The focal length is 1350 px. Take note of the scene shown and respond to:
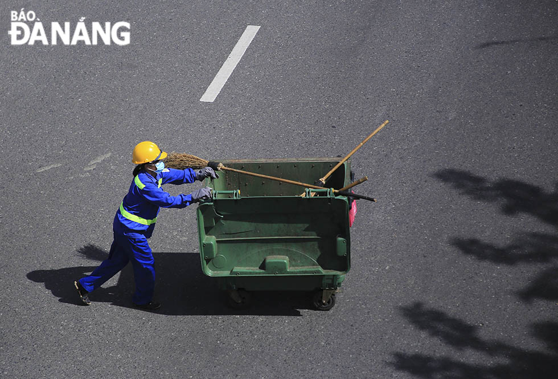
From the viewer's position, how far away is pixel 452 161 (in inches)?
665

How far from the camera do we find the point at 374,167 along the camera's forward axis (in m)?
16.8

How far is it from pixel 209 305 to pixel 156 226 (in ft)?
7.11

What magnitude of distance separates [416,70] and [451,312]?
23.9 feet

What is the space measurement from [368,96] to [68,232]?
212 inches

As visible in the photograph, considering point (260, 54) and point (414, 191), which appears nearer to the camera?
point (414, 191)

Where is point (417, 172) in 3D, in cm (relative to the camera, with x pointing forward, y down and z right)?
(1659, -20, 170)

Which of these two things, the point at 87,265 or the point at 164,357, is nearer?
the point at 164,357

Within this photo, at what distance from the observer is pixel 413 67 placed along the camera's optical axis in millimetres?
19922

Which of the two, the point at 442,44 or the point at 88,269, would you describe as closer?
the point at 88,269

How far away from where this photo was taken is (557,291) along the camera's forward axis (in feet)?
44.2

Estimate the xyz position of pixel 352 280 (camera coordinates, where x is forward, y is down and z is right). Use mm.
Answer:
(14016, 945, 759)

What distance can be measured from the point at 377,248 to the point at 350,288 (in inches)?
38.7

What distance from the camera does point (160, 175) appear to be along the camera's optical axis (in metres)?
12.9

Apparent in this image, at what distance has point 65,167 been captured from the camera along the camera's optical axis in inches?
690

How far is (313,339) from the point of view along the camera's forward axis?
12719 millimetres

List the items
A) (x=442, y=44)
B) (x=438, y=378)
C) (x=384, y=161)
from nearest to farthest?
(x=438, y=378) → (x=384, y=161) → (x=442, y=44)

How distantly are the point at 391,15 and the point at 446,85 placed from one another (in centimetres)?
327

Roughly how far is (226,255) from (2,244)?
3.94m

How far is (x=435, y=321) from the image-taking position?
12.9m

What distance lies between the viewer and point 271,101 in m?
19.2

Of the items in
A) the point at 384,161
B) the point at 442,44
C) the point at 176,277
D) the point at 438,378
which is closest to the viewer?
the point at 438,378

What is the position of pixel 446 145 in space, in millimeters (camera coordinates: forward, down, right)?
(17312, -569, 2141)
